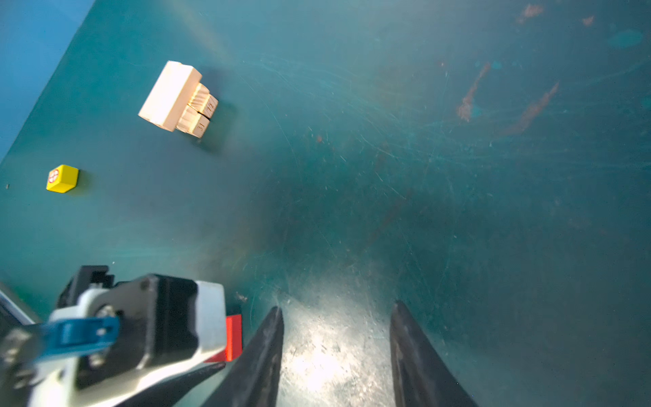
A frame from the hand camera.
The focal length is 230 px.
The yellow cube located at (63, 179) and the surface at (330, 354) differ in depth, and the closer of them is the surface at (330, 354).
As the crow flies, the yellow cube located at (63, 179) to the surface at (207, 92) is 267 millimeters.
The surface at (330, 354) lies at a distance from the surface at (224, 25) of about 421 millimeters.
In this image, the depth of the surface at (207, 92) is roughly 287 millimeters.
Between the surface at (314, 288) and the surface at (435, 36), the distance is 255 millimeters.
Looking at the surface at (445, 73) and the surface at (224, 25), the one further back is the surface at (224, 25).
